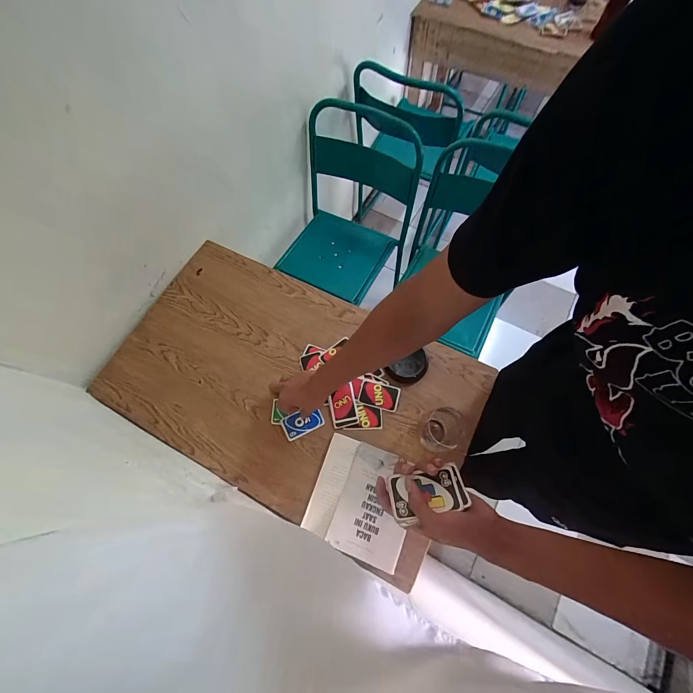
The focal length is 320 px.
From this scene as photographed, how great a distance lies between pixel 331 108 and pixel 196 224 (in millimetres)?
712

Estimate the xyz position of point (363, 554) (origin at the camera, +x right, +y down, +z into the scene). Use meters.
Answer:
(0.032, 0.384, 0.582)

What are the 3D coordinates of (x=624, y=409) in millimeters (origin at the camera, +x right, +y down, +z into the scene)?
(271, 61, 308)

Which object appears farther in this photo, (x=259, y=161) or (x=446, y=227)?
(x=446, y=227)

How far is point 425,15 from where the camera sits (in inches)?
49.93

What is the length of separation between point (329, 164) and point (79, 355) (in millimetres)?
880

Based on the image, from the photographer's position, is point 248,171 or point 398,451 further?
point 248,171

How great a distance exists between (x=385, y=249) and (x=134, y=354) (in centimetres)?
82.8

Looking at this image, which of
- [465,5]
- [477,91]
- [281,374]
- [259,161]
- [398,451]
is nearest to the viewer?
[398,451]

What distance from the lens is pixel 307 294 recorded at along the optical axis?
77.7 centimetres

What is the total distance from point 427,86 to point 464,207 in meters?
0.36

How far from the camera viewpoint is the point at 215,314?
0.77 meters

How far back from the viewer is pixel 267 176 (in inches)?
43.87

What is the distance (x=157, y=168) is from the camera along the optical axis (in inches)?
42.84

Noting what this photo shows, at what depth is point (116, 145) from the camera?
39.75 inches

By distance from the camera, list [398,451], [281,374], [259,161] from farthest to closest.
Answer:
[259,161]
[281,374]
[398,451]

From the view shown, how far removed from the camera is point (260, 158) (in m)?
1.04

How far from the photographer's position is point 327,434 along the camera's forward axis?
0.67 m

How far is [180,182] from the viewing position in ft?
3.76

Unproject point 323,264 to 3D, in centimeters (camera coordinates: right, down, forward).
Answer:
(-8.3, -29.0, 111.6)

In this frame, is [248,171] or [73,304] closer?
[73,304]

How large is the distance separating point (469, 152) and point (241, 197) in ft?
2.75

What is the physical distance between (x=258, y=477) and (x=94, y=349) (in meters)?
0.49
